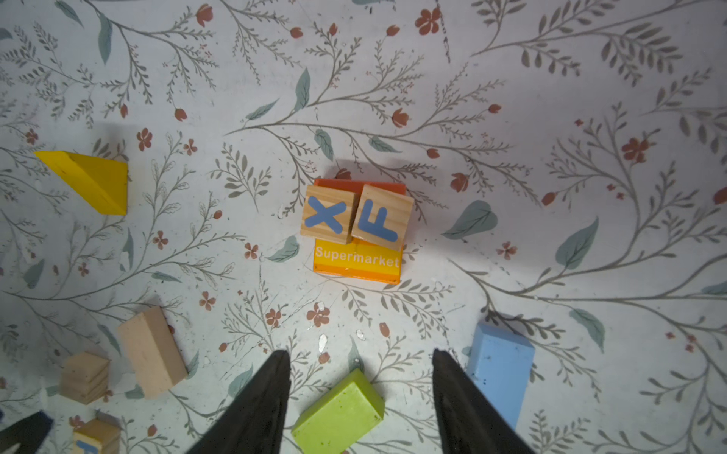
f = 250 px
* **the tower at column 356, row 232 to the green block at column 338, row 412 straight line:** 11.5 cm
* **d(the surface at column 412, row 434, the surface at column 509, row 104):** 21.3 cm
* **distance camera to the green block at column 338, row 412:** 16.8 cm
* **camera depth of the surface at column 125, row 75:** 21.4 cm
* **depth reading for the surface at column 412, row 434:** 17.4 cm
